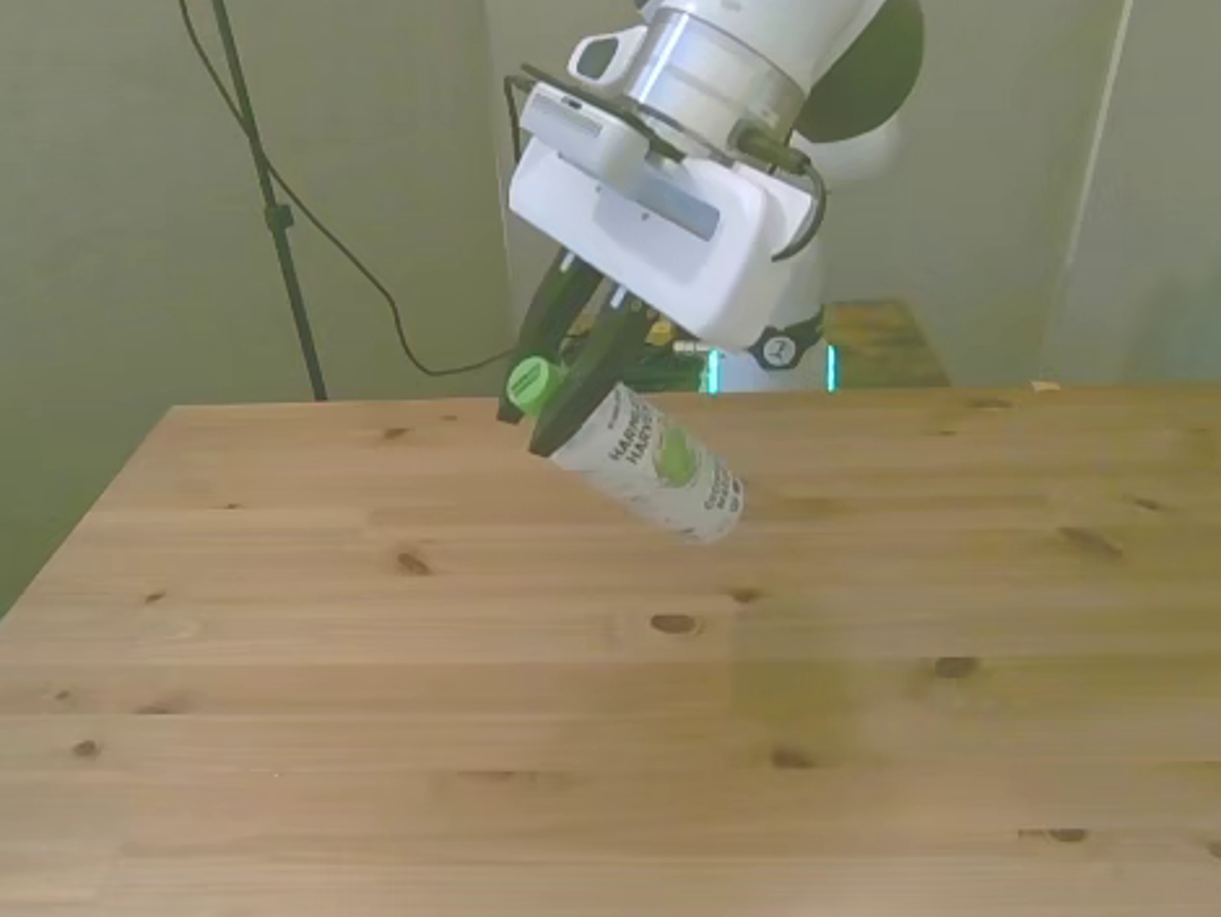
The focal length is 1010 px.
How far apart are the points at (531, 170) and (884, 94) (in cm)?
20.7
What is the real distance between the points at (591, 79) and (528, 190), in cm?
7.3
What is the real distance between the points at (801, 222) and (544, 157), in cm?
18.4
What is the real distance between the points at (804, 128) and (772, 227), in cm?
18.1
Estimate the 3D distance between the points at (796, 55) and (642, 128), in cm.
8.0
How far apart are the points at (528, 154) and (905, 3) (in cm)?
23.2
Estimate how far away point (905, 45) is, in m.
0.571
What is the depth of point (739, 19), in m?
0.470
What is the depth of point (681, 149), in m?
0.496
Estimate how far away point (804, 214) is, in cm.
45.3
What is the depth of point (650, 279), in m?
0.489
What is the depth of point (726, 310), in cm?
46.1
